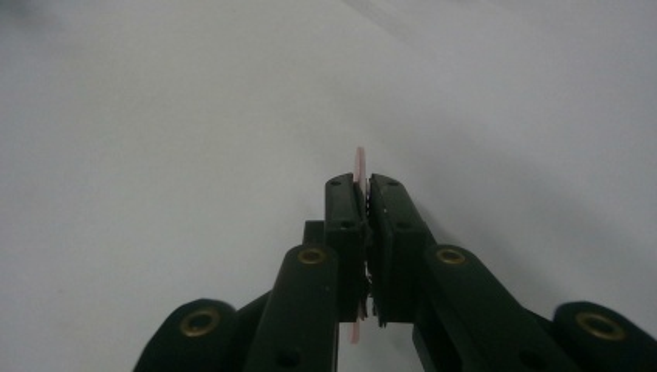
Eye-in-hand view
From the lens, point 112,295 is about 0.146 metres away.
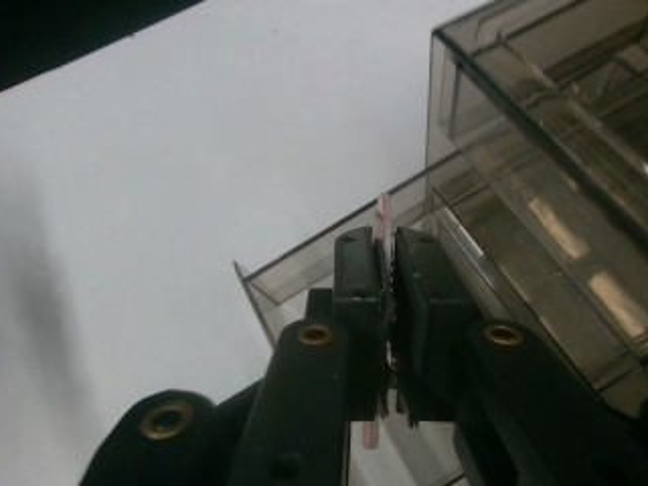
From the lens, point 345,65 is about 0.247 metres away.
